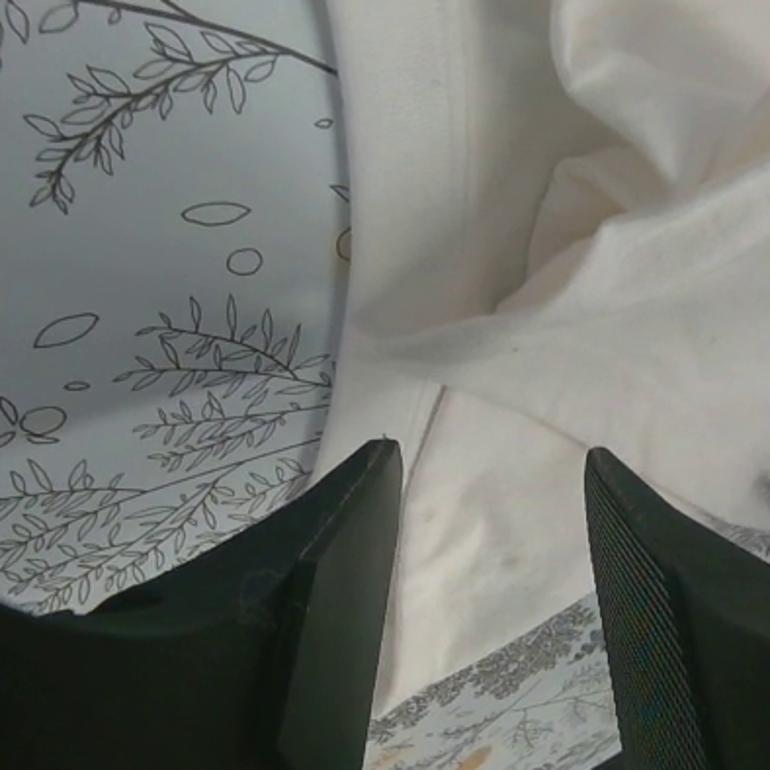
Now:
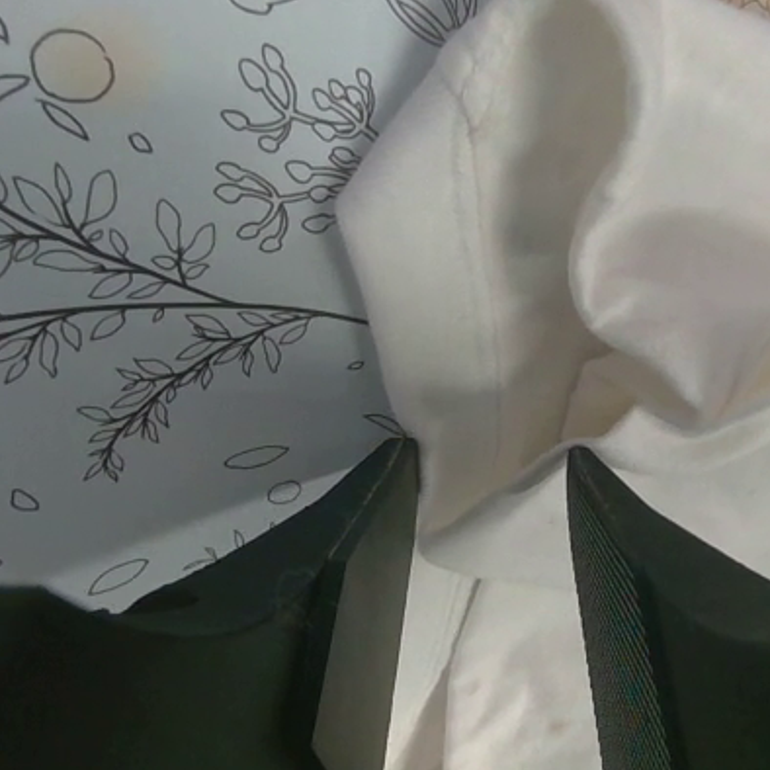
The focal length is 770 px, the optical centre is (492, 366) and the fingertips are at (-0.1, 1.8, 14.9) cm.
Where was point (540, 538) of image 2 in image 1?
[504, 364]
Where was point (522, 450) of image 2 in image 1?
[488, 264]
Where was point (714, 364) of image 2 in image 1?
[690, 148]
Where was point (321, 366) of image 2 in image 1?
[288, 117]
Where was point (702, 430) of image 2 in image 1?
[676, 208]
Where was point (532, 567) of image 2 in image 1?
[495, 387]
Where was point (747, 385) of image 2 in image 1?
[723, 164]
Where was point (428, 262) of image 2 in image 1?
[404, 11]
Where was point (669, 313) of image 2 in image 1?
[648, 85]
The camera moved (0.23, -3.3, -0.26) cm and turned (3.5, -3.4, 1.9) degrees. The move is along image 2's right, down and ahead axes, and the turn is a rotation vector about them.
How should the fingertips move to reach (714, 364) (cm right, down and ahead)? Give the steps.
In image 1: (690, 148)
Lens distortion: small
Corrected for the turn = (690, 148) rotated by (-3.5, 3.4, -1.9) degrees = (729, 188)
Shift in y = 188 - 364 = -176 px
Pixels from centre = 188 - 366 = -178 px
Depth = (focal length * move down - pixels from centre * move ahead) / shift = (770 * (-3.3) - (-178) * (-0.26)) / (-176) = (-2541 - 46.28) / (-176) = -2587.28 / (-176) = 14.7 cm
Right of the camera = (x - centre x) * depth / focal length = (714 - 492) * 14.7 / 770 = 4.2 cm
Down from the camera = (y - centre y) * depth / focal length = (364 - 366) * 14.7 / 770 = 0.0 cm
From the fingertips = (right, down, depth) - fingertips = (4.2, 0.0, 14.7) - (-0.1, 1.8, 14.9) = (4.3, -1.8, -0.2) cm
Between the fingers? maybe
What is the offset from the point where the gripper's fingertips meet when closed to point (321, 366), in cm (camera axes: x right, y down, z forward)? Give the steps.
In image 1: (288, 117)
Lens distortion: small
Corrected for the turn = (288, 117) rotated by (-3.5, 3.4, -1.9) degrees = (332, 177)
Shift in y = 177 - 366 = -189 px
Pixels from centre = 177 - 366 = -189 px
Depth = (focal length * move down - pixels from centre * move ahead) / shift = (770 * (-3.3) - (-189) * (-0.26)) / (-189) = (-2541 - 49.14) / (-189) = -2590.14 / (-189) = 13.7 cm
Right of the camera = (x - centre x) * depth / focal length = (321 - 492) * 13.7 / 770 = -3.0 cm
Down from the camera = (y - centre y) * depth / focal length = (366 - 366) * 13.7 / 770 = 0.0 cm
From the fingertips = (right, down, depth) - fingertips = (-3.0, 0.0, 13.7) - (-0.1, 1.8, 14.9) = (-2.9, -1.8, -1.2) cm
Between the fingers? no
